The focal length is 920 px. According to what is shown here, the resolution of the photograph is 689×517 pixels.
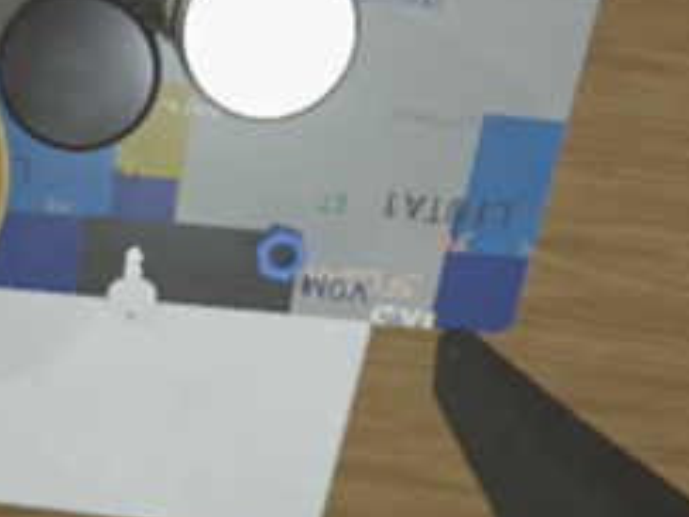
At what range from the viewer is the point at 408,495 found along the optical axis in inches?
57.74

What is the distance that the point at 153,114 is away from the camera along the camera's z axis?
1.547 feet

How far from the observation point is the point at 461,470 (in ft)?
4.818

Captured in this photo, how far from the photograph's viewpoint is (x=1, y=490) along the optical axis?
0.537 metres

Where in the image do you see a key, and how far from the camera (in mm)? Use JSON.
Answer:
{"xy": [131, 292], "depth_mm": 502}

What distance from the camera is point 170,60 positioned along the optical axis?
1.520ft

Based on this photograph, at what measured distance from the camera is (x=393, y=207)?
523mm

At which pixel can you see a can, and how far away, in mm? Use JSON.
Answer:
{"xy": [80, 60], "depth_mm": 336}

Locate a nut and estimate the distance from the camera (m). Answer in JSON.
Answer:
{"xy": [286, 264], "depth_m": 0.513}
